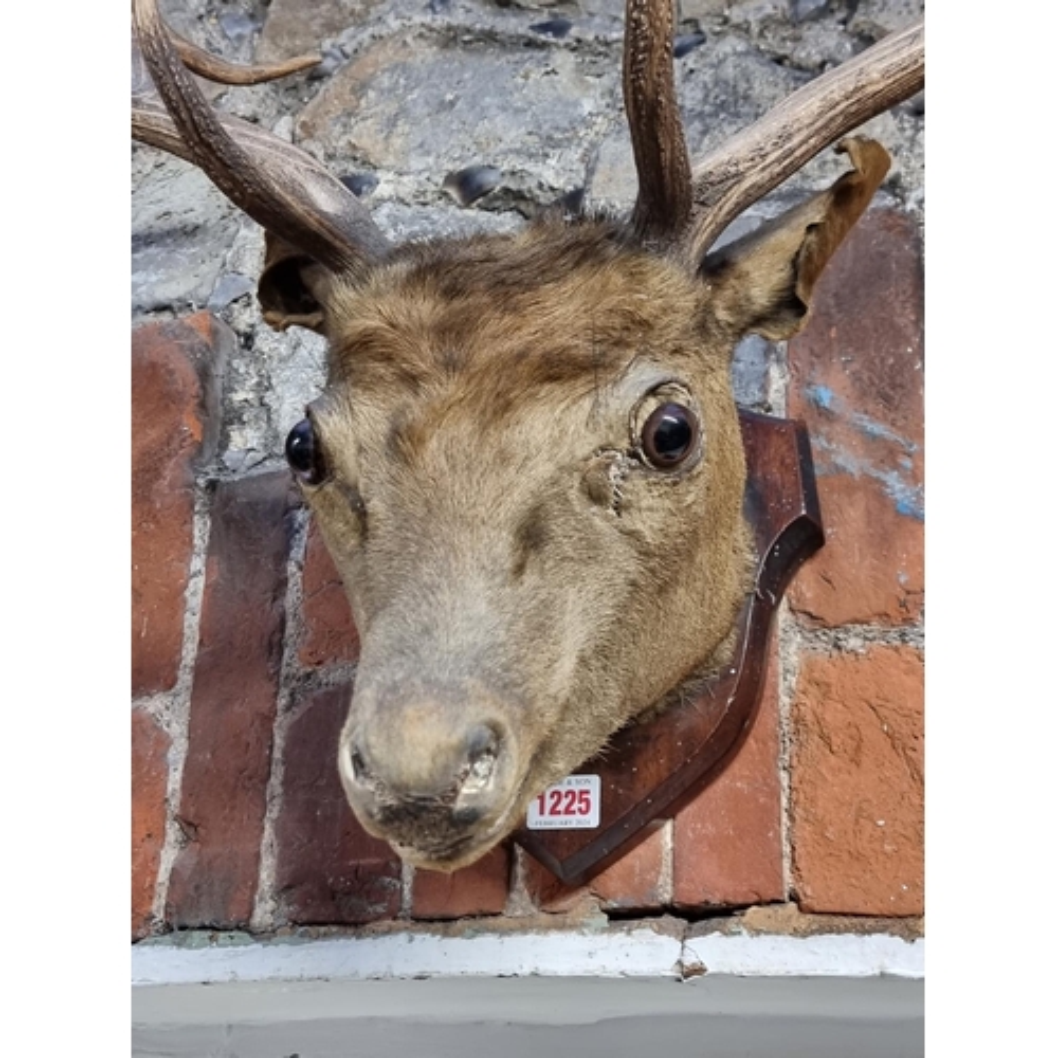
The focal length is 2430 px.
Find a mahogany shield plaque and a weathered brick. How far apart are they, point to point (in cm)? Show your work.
Mahogany shield plaque: pixel (726, 699), depth ≈ 108.6 cm
Weathered brick: pixel (231, 703), depth ≈ 117.7 cm
Gap in the image plane ≈ 23.3 cm
Depth gap = 117.7 − 108.6 = 9.1 cm
Distance = √(gap in the image plane² + depth gap²) = √(23.3² + 9.1²) = 25.0 cm
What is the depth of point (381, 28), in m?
1.34
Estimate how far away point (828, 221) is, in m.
1.07
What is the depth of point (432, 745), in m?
0.88
